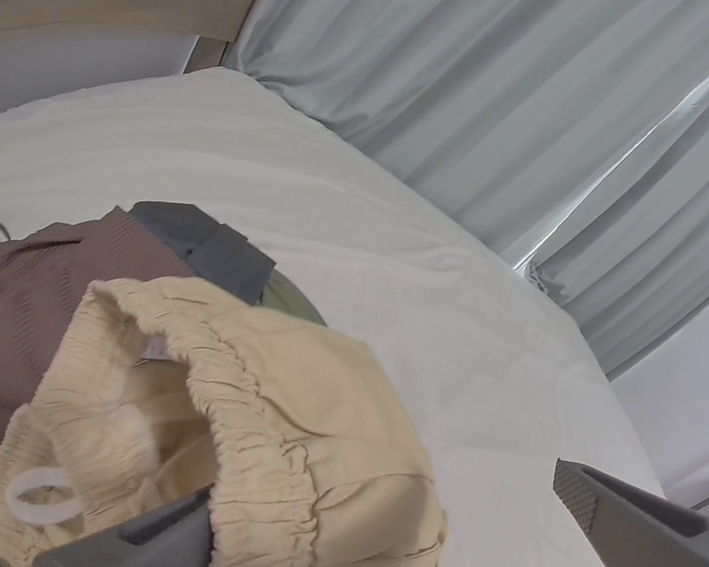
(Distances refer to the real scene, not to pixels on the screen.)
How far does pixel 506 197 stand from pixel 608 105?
0.557 metres

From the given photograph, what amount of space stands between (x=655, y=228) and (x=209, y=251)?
1.754 meters

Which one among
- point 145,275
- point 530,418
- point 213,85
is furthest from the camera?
point 213,85

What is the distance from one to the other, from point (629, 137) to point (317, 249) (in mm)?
1337

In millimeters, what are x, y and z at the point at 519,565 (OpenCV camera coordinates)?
(171, 310, 218)

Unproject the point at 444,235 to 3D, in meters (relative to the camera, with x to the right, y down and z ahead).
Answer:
(0.270, -0.149, 0.904)

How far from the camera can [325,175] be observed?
0.668 meters

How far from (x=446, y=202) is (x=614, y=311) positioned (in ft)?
3.993

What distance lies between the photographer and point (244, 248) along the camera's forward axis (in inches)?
11.36

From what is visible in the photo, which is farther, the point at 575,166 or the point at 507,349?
the point at 575,166

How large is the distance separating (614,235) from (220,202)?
1533 millimetres

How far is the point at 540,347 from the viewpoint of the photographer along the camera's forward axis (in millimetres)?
725

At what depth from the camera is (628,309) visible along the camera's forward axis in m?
1.308

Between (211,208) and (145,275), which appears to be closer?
(145,275)

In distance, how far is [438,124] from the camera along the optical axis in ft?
3.290

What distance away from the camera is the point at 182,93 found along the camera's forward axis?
0.563 m

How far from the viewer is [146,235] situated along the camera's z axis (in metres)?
0.211

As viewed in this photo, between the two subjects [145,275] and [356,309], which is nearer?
[145,275]

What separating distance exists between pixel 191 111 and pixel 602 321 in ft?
6.603

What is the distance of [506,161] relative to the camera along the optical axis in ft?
3.387

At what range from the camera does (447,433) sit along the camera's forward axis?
31.8 centimetres

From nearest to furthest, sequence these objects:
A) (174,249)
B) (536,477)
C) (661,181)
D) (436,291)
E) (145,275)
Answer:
(145,275) → (174,249) → (536,477) → (436,291) → (661,181)

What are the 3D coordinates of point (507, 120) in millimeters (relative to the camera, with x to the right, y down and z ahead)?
(523, -600, 943)
